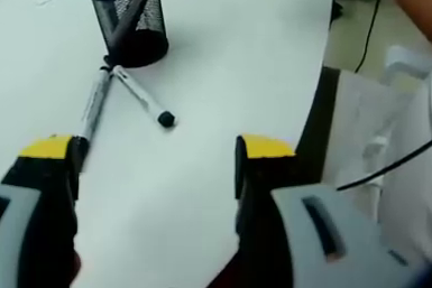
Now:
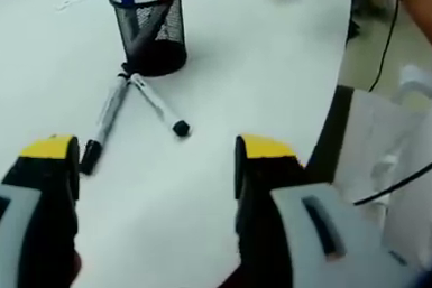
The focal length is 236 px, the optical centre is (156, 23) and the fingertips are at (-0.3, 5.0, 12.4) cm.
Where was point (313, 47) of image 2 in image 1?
[295, 34]
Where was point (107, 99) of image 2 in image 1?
[90, 94]
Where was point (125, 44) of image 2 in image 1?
[105, 36]
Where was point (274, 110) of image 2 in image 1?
[259, 98]
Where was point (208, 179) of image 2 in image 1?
[199, 171]
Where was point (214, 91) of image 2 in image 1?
[198, 80]
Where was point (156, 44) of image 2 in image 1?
[137, 34]
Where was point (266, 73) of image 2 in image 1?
[249, 60]
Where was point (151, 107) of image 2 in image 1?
[135, 99]
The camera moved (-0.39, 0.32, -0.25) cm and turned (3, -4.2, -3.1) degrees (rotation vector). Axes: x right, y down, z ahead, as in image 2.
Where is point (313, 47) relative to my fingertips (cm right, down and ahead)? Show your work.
In image 1: (295, 34)
Lens distortion: too large to triangulate
Estimated depth ≈ 27.3 cm
Right of the camera ≈ 21.7 cm
Down from the camera ≈ 3.3 cm
Offset = (right, down, depth) − fingertips = (21.7, 3.3, 27.3) − (-0.3, 5.0, 12.4) = (22.0, -1.7, 14.9) cm
Between the fingers? no
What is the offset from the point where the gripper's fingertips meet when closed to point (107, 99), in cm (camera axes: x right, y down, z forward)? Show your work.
In image 1: (90, 94)
Lens distortion: small
Corrected for the turn = (90, 94) rotated by (-3, 4.2, 3.1) degrees = (103, 103)
Parallax in x = 103 − 107 = -4 px, too small to triangulate
Estimated depth ≈ 23.5 cm
Right of the camera ≈ -5.2 cm
Down from the camera ≈ 7.9 cm
Offset = (right, down, depth) − fingertips = (-5.2, 7.9, 23.5) − (-0.3, 5.0, 12.4) = (-4.9, 2.9, 11.1) cm
Between the fingers? no
